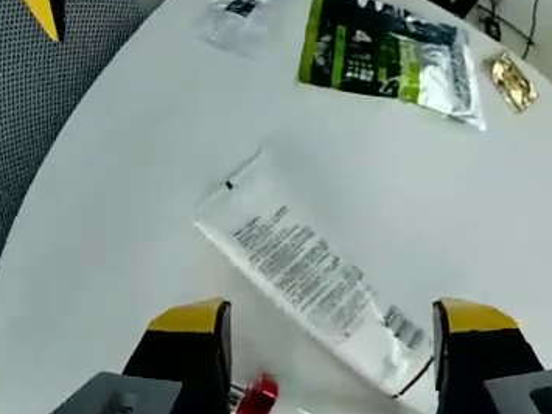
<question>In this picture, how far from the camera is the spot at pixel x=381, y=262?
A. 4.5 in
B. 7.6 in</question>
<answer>B. 7.6 in</answer>
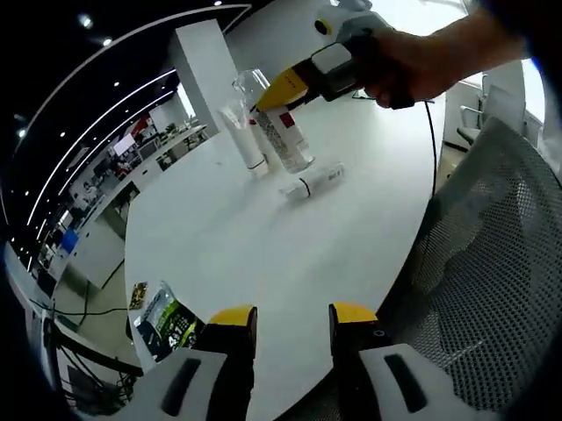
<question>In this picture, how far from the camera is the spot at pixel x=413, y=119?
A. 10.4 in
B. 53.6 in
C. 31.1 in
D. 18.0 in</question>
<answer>D. 18.0 in</answer>
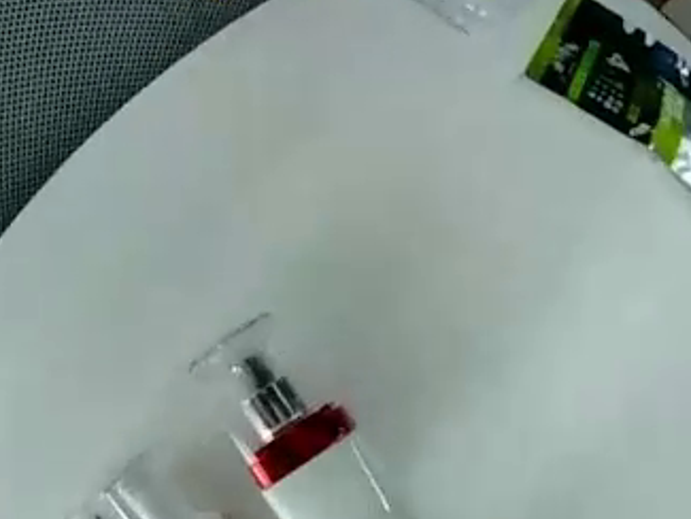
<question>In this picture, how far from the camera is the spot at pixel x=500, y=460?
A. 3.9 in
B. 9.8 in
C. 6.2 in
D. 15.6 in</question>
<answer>C. 6.2 in</answer>
